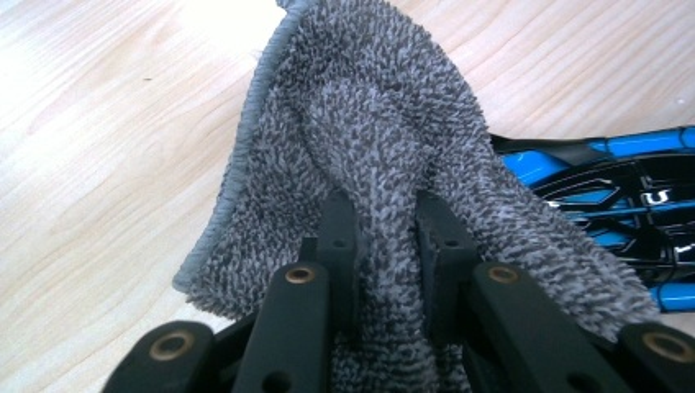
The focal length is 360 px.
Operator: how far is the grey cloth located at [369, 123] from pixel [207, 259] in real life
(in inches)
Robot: 2.3in.
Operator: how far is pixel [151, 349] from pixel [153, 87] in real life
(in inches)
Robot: 6.9in.
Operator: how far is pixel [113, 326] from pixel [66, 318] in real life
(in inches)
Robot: 0.9in.
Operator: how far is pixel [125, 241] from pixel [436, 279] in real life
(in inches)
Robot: 6.0in.
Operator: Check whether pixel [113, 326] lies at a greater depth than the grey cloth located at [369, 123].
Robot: Yes.
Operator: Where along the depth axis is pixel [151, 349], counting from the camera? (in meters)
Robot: 0.054m.
